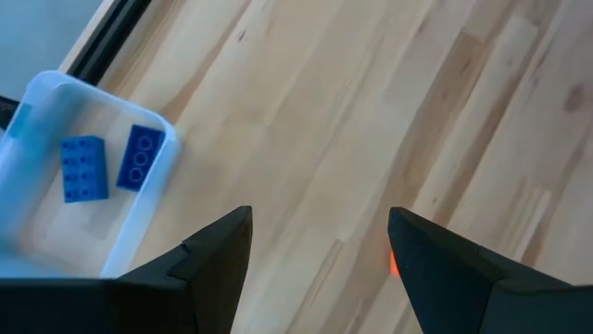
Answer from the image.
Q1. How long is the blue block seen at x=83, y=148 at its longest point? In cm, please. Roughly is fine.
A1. About 6 cm.

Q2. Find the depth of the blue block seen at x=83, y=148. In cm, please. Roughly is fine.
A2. About 29 cm.

